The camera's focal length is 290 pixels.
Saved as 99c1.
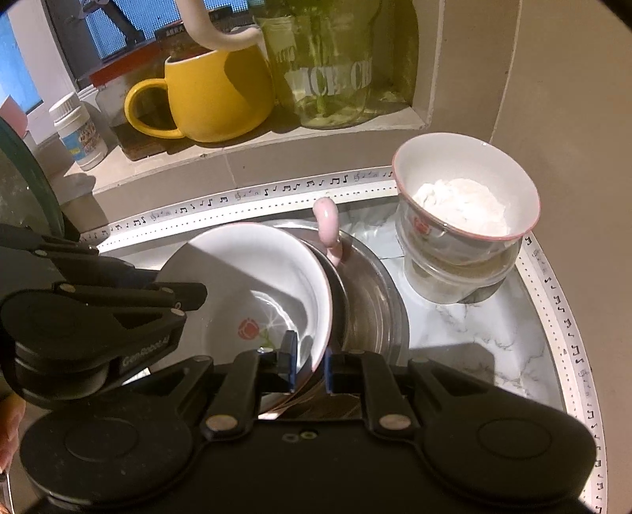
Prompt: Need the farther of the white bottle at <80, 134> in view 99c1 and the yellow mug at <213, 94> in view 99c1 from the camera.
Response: white bottle

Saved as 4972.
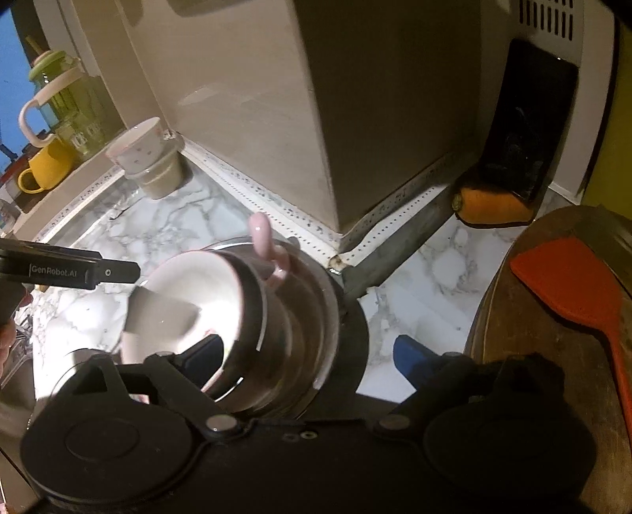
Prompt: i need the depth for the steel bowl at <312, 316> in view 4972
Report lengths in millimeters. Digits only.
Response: 223

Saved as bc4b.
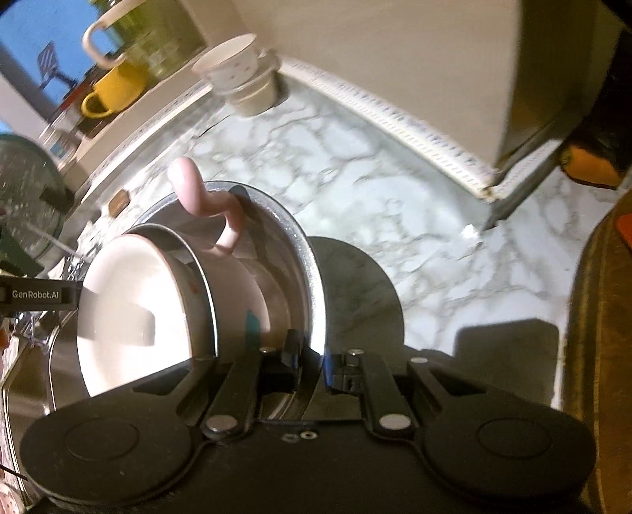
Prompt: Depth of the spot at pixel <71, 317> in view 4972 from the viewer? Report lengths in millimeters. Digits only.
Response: 341

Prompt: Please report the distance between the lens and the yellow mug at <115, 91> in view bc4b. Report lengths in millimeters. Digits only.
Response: 358

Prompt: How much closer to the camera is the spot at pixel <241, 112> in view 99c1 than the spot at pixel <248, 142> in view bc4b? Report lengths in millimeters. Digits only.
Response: 214

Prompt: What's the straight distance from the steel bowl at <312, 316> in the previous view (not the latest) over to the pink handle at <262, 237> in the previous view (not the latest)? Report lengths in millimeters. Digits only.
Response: 70

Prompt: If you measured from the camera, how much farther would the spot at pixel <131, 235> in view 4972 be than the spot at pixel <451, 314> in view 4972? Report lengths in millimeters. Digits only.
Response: 181

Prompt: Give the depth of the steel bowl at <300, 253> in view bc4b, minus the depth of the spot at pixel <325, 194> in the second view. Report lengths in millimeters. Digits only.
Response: -59

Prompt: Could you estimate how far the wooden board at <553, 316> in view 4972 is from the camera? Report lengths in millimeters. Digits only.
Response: 155

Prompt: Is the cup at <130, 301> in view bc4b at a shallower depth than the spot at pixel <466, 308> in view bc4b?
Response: Yes.

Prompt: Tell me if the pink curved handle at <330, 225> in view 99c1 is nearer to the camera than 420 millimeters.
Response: Yes.

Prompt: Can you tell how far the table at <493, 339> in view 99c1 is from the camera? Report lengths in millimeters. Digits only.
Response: 234

